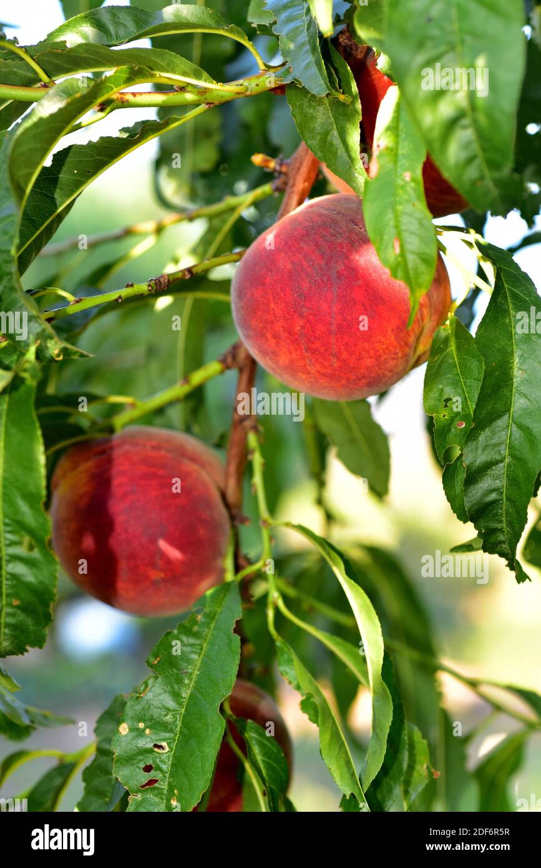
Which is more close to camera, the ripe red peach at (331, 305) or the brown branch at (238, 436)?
The ripe red peach.
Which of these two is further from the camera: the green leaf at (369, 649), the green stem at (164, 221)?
The green stem.
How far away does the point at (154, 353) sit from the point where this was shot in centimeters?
57 centimetres.
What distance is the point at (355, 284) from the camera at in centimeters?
40 centimetres.
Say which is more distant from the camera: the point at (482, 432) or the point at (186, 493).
The point at (186, 493).
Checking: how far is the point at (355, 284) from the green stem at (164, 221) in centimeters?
18 centimetres.
